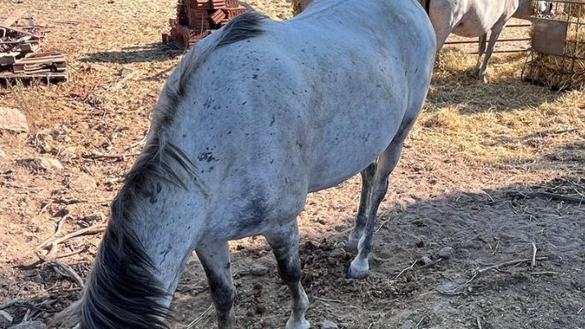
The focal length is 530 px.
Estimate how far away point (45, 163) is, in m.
5.086
